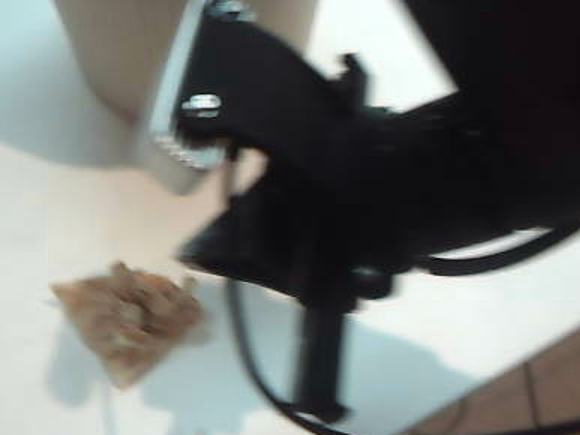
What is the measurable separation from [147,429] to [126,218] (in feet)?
0.48

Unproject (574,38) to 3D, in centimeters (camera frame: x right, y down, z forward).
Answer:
(7.1, -4.5, 17.4)

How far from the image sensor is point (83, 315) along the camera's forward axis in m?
0.43

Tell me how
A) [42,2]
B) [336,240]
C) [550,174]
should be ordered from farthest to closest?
1. [42,2]
2. [336,240]
3. [550,174]

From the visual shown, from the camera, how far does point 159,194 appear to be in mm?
486

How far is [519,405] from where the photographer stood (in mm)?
1187

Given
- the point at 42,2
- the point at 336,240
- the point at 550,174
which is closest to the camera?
the point at 550,174

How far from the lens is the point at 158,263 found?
1.509 ft

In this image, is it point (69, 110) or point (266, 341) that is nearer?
point (266, 341)

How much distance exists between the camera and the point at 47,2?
0.57 m

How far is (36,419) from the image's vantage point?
0.41 m

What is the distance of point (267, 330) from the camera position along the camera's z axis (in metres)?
0.44

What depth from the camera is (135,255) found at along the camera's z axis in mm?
461

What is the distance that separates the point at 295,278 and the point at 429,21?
112 mm

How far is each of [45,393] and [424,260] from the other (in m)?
0.27

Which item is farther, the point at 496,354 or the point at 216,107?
the point at 496,354

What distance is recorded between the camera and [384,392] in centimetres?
42.9

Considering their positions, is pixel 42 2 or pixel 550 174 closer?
pixel 550 174

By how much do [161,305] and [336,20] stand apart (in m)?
0.30

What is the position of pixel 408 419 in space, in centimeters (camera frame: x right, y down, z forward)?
(7.1, 12.2, 42.3)

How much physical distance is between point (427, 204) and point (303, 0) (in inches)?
9.71

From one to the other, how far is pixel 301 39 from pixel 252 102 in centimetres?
28.3

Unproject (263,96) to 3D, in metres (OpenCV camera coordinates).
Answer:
(-0.009, -0.042, 0.234)
